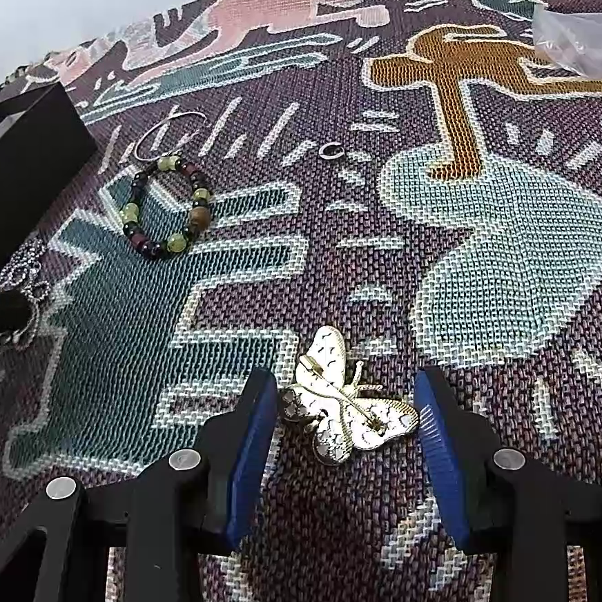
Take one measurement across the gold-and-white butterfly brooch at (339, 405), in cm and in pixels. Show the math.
Real span ~ 3.5 cm
Opposite edges: (297, 362), (379, 446)
Apparent span = sqrt((379 - 297)**2 + (446 - 362)**2) = 117 px
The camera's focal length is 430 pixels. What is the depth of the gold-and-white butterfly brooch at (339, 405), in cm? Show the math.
Depth = focal length * real span / apparent span = 430 * 3.5 / 117 = 12.9 cm
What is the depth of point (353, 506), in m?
0.106
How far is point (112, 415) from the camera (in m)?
0.134
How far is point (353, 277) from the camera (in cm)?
15.6
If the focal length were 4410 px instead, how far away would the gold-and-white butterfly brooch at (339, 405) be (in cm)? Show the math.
Depth = focal length * real span / apparent span = 4410 * 3.5 / 117 = 131.9 cm
